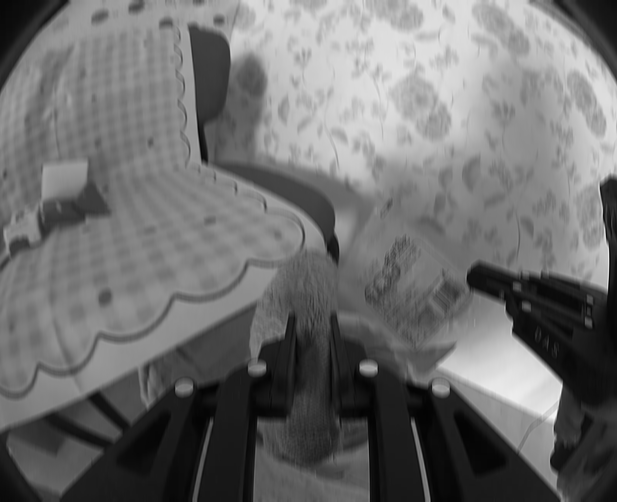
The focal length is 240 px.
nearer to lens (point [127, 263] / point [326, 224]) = point [127, 263]
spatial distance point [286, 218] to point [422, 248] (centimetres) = 15.9
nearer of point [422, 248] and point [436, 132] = point [422, 248]
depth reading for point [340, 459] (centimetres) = 23.1
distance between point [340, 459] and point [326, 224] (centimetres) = 31.5
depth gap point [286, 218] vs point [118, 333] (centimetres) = 14.7
